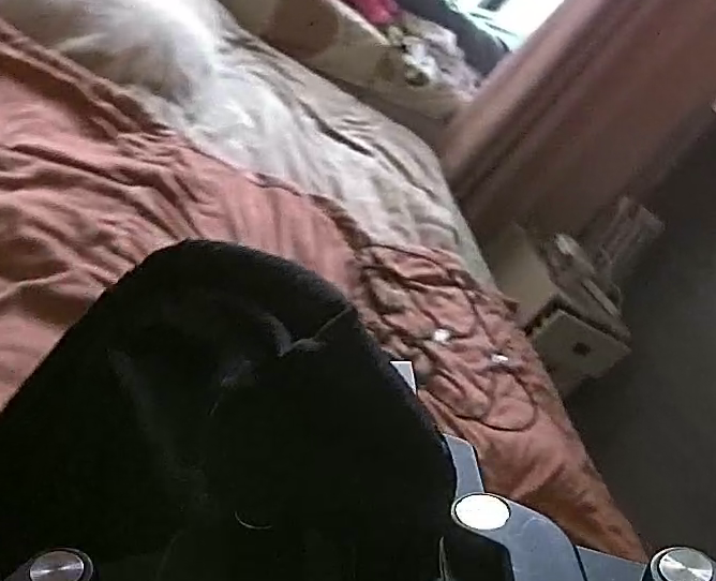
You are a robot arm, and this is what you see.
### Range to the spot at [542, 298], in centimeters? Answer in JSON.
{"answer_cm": 173.8}

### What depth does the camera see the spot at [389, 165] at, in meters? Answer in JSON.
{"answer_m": 1.431}

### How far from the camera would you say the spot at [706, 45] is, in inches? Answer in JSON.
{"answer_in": 63.8}

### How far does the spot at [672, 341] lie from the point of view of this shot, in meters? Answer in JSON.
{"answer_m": 1.795}

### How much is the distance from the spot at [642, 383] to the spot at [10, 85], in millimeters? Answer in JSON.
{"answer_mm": 1785}

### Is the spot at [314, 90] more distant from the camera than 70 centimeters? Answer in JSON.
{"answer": true}

